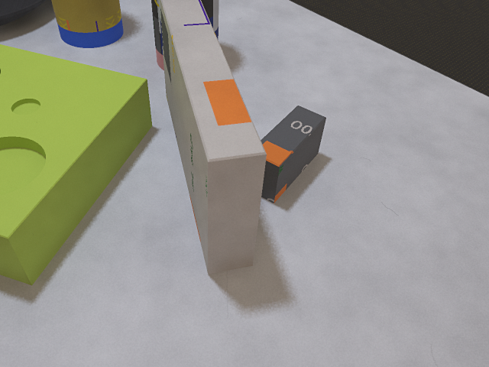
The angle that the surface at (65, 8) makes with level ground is 90°.
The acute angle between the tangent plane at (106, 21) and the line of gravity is 0°.
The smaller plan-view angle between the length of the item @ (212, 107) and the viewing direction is 18°.
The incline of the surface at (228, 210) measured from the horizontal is 90°.
